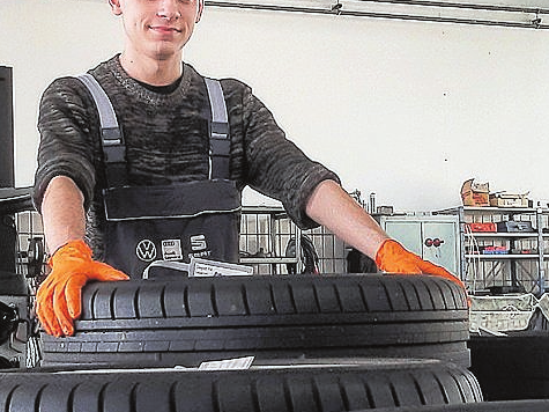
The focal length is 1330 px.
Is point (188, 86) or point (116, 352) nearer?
point (116, 352)

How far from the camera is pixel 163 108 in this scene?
2.32 m

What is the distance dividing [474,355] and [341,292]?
15.3 inches

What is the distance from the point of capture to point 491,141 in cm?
1051

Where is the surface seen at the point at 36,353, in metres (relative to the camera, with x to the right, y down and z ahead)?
(-0.72, 0.44, 3.98)

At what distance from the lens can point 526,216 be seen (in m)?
10.3

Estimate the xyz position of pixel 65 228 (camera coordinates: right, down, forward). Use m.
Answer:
(-0.33, 0.04, 2.07)

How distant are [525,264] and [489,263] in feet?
1.19

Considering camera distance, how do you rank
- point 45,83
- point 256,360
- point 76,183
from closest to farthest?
point 256,360, point 76,183, point 45,83

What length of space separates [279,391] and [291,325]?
36 centimetres

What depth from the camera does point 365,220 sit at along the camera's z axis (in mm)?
2418

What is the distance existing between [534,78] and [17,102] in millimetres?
4284

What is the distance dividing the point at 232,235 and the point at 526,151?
8.60 m

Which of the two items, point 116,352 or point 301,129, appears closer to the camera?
point 116,352

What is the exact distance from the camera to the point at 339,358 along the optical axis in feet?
4.81

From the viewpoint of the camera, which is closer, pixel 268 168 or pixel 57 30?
pixel 268 168

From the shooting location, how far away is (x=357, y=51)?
397 inches

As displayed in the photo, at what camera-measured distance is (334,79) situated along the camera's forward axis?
32.7 feet

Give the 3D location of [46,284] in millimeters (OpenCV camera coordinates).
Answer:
(-308, 105, 1789)

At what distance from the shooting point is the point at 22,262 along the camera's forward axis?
7.25 meters

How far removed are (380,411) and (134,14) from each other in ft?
5.05

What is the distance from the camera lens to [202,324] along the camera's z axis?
148cm

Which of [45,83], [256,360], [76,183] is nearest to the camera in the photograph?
[256,360]
